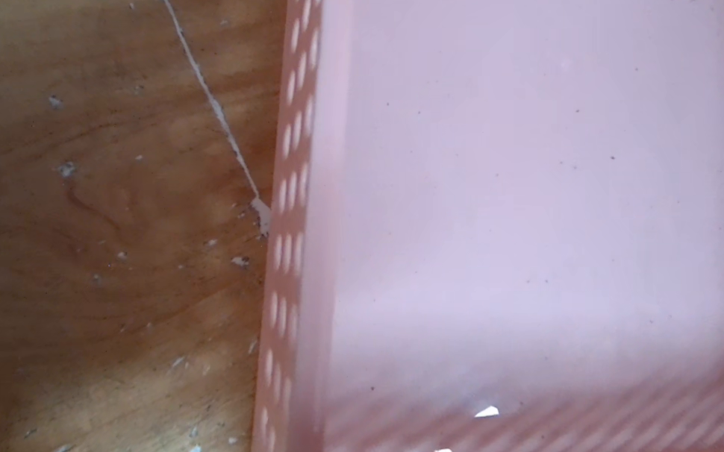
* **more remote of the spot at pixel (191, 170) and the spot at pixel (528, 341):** The spot at pixel (528, 341).
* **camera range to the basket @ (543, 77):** 192 millimeters.
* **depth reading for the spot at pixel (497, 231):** 183 millimeters.
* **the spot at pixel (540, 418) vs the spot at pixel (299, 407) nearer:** The spot at pixel (299, 407).
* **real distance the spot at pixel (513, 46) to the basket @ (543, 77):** 17 millimeters.
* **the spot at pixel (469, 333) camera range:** 179 millimeters.
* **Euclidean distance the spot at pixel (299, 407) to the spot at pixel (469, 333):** 108 millimeters.
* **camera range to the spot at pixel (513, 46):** 188 millimeters.
